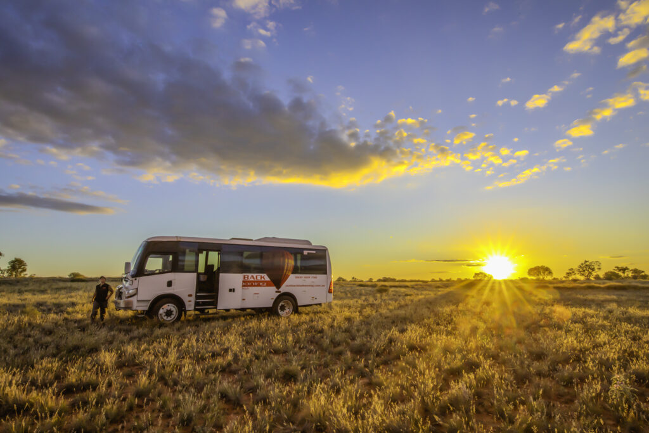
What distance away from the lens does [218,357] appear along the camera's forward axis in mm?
8633

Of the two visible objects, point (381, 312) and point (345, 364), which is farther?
point (381, 312)

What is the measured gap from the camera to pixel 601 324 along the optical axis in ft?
43.0

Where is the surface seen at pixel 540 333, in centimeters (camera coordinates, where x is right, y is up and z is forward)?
(776, -420, 1173)

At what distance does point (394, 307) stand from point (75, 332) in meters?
15.5

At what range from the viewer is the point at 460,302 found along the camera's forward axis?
24062 mm

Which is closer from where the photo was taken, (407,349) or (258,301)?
(407,349)

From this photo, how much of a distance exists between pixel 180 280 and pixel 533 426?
12.5 metres

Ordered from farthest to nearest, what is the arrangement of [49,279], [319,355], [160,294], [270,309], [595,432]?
1. [49,279]
2. [270,309]
3. [160,294]
4. [319,355]
5. [595,432]

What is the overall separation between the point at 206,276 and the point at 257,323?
3001 mm

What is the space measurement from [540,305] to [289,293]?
17957mm

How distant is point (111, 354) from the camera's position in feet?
27.8

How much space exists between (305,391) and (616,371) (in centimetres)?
685

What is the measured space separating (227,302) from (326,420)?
9.97 metres

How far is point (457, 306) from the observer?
21047 millimetres

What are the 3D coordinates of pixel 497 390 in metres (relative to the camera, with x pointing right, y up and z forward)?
(3.44, -3.45, 6.50)

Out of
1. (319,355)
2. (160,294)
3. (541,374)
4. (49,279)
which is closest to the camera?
(541,374)

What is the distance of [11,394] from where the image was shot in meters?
5.81

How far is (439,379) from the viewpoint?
23.6ft

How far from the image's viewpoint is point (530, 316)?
16.6 meters

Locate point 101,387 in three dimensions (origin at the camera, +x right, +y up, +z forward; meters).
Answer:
(-4.45, -3.42, 6.54)

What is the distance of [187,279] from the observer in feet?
44.7

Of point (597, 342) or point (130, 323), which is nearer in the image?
point (597, 342)
